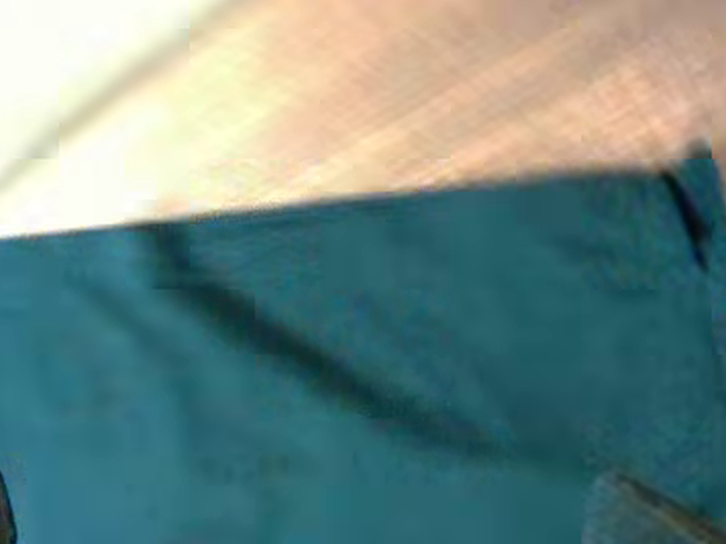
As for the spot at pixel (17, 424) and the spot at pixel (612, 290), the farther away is the spot at pixel (17, 424).
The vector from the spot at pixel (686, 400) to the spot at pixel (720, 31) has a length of 14 centimetres.
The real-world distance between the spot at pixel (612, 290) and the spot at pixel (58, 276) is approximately 26 centimetres.
